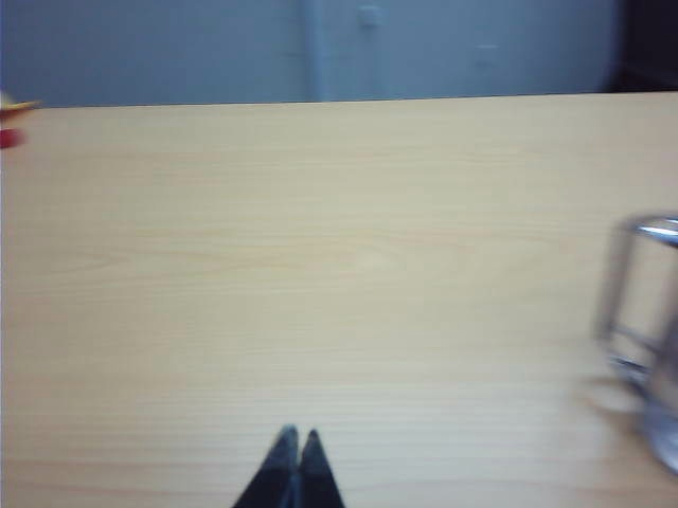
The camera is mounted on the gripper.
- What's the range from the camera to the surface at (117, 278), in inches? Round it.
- Estimated at 14 inches.
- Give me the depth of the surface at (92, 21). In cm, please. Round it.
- 166 centimeters or so.
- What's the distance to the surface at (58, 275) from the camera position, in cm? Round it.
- Roughly 36 centimeters from the viewpoint.
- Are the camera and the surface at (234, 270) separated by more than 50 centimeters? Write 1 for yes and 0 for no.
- 0
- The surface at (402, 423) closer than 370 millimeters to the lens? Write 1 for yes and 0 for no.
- 1
